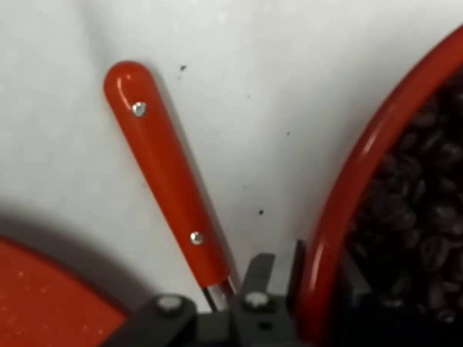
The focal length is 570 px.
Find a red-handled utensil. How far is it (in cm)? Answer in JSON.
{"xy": [171, 173], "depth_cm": 19.8}
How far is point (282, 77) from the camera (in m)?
0.207
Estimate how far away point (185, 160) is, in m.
0.201
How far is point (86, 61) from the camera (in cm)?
19.7
